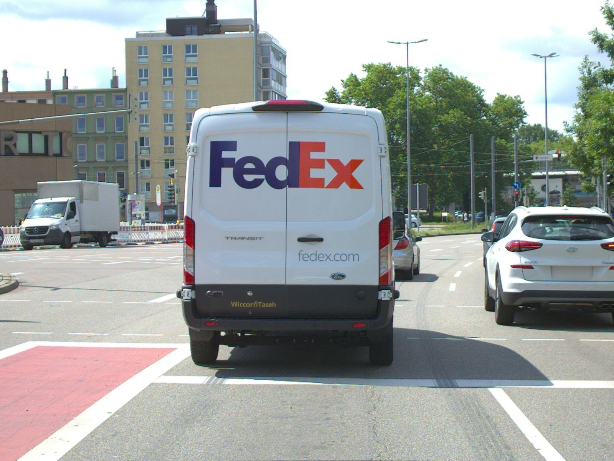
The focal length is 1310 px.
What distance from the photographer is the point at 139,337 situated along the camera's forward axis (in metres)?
16.0

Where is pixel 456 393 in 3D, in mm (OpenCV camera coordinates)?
(1271, 1368, 11133)

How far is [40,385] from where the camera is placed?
11513mm

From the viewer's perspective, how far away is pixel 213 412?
10.2 m

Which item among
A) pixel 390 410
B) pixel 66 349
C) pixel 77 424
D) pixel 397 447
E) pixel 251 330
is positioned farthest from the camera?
pixel 66 349

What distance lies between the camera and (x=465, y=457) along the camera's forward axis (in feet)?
26.8

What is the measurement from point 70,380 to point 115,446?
3.53 meters

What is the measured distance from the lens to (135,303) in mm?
21930

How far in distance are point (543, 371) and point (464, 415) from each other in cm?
306

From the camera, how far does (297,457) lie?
8104mm

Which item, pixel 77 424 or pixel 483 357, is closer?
pixel 77 424

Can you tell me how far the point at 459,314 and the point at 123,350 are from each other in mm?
6933

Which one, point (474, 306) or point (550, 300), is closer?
point (550, 300)

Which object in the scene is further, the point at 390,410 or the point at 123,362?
the point at 123,362

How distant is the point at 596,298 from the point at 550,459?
360 inches

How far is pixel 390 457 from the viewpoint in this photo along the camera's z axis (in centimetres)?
813

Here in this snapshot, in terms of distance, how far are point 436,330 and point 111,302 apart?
266 inches

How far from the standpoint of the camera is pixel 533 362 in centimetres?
1340

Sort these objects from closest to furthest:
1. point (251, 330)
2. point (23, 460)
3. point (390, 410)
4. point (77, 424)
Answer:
point (23, 460) < point (77, 424) < point (390, 410) < point (251, 330)

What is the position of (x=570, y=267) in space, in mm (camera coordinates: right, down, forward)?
(3420, 470, 17015)

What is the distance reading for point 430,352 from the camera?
1443 centimetres

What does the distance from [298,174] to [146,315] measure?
812cm

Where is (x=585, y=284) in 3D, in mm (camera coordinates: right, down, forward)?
(3602, 694, 16949)
